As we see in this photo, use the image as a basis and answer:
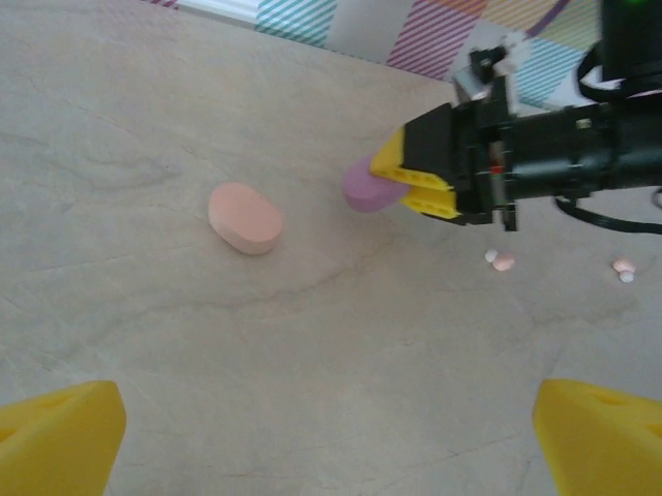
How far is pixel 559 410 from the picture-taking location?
0.288 feet

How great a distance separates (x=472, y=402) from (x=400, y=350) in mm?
65

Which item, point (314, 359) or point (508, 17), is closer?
point (314, 359)

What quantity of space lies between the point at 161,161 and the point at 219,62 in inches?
6.06

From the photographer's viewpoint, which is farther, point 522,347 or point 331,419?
point 522,347

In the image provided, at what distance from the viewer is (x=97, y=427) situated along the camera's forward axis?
0.086 metres

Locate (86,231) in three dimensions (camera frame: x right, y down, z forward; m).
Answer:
(-0.166, -0.012, 0.280)

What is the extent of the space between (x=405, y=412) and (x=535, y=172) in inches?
7.21

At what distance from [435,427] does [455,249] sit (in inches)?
6.49

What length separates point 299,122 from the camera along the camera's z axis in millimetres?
409

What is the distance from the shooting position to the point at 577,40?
532mm

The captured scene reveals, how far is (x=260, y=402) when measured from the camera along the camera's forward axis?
25.5cm

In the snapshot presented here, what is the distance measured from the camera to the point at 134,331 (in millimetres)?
255

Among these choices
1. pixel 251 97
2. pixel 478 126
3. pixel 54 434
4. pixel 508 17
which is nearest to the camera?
pixel 54 434

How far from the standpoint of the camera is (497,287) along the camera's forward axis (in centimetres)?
37.1

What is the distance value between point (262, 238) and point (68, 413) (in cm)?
22.1

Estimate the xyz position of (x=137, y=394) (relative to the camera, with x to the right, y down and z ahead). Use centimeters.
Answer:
(-11.0, 8.5, 23.6)

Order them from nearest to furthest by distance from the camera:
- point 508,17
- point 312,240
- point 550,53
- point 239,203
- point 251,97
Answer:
1. point 239,203
2. point 312,240
3. point 251,97
4. point 508,17
5. point 550,53

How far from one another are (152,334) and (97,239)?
0.081 m

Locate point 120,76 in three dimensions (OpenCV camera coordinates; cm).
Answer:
(-18.7, -15.8, 36.8)

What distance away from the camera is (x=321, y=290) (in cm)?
31.2

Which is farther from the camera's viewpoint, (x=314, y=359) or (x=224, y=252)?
(x=224, y=252)

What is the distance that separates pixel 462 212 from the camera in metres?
0.306
